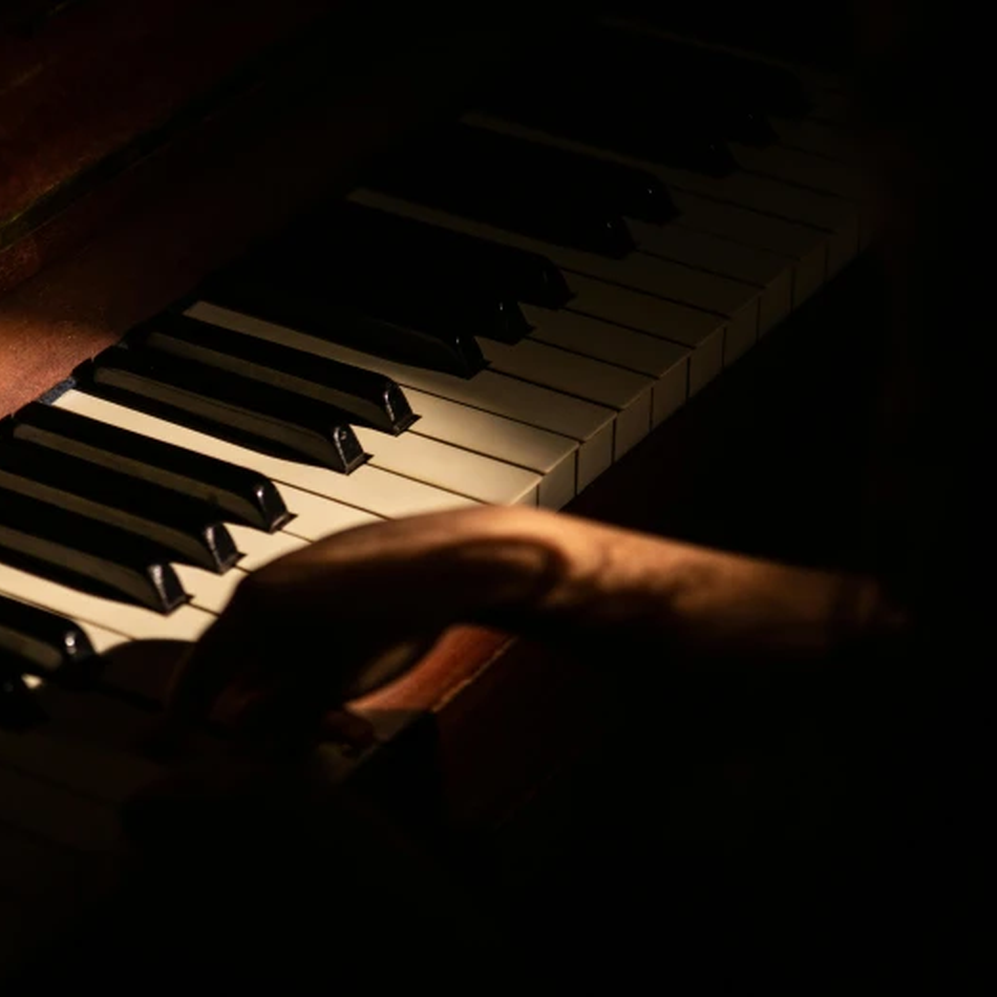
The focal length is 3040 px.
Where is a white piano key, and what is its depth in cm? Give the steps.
Position in the image: (275, 468)
Edge pixels: (54, 403), (474, 503)
Span in the image = sqrt((474 - 54)^2 + (503 - 403)^2) = 432 px
Real span: about 12.6 cm
Distance from the camera = focal length * real span / span in the image = 3040 * 12.6 / 432 = 88.7 cm
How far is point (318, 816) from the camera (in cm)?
71.7
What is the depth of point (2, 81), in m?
0.889
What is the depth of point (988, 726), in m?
0.684
